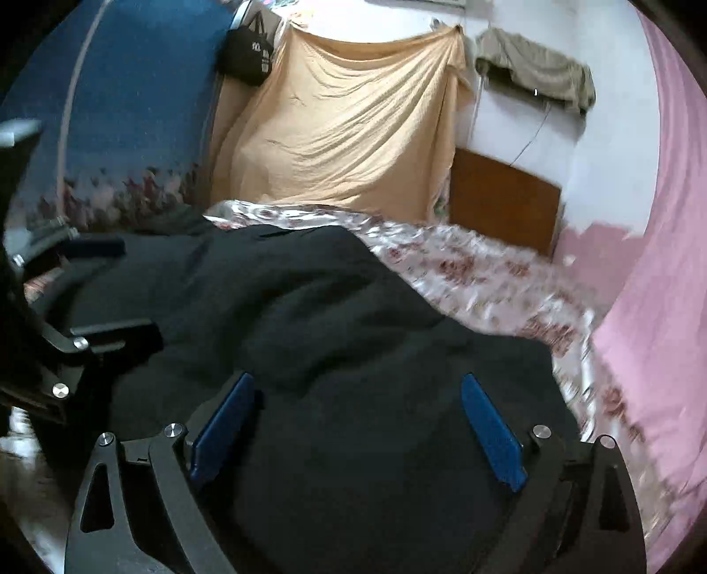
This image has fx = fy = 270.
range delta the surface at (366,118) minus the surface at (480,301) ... 613 millimeters.
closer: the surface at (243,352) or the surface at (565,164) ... The surface at (243,352).
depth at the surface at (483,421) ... 88 millimeters.
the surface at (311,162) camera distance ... 1115 millimeters.
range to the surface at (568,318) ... 501 millimeters.
